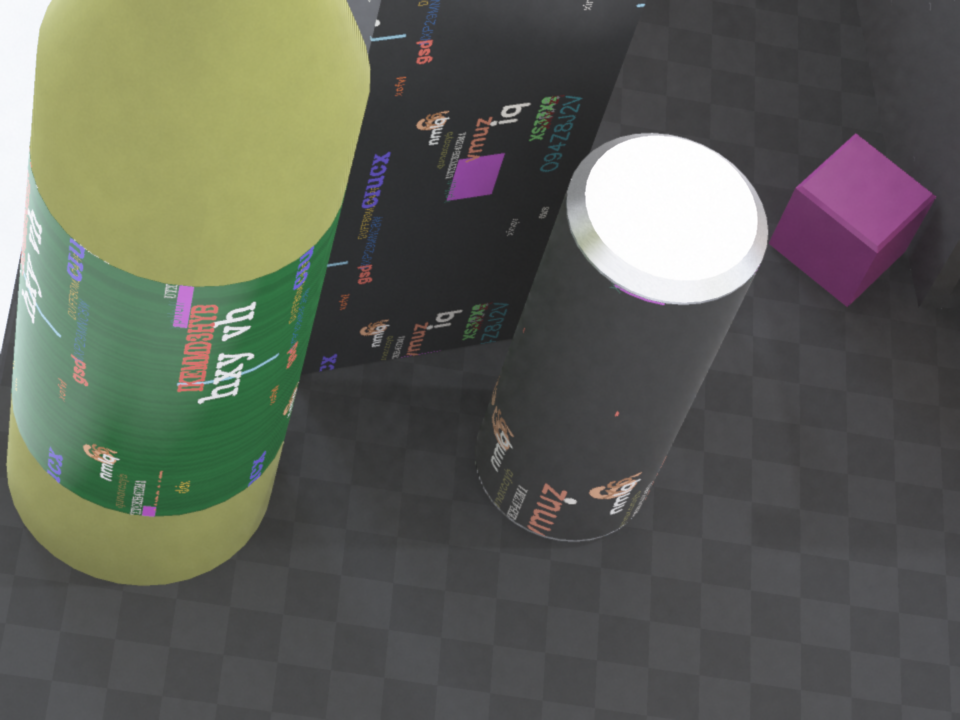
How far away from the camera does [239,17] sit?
546mm

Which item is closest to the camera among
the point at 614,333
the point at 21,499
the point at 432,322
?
the point at 614,333

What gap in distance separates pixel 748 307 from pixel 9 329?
22.9 centimetres

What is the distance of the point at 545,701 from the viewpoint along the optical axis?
0.727 meters

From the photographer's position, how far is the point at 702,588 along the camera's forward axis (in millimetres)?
757

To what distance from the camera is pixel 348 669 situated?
2.366 ft

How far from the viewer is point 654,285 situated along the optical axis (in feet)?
2.122

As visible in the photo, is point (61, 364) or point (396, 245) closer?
point (61, 364)

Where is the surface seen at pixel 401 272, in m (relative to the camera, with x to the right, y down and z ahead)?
(-0.022, -0.025, 0.737)

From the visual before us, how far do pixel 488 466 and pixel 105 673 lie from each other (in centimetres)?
12.5

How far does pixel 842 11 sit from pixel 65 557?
1.125 ft

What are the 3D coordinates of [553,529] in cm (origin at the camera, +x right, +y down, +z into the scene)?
(2.1, 4.9, 74.7)

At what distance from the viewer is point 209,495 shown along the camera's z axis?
68.8cm

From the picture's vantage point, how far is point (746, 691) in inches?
29.18

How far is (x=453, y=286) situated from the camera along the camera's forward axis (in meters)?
0.753

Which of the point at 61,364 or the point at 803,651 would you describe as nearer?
the point at 61,364

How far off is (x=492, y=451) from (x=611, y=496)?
0.037m
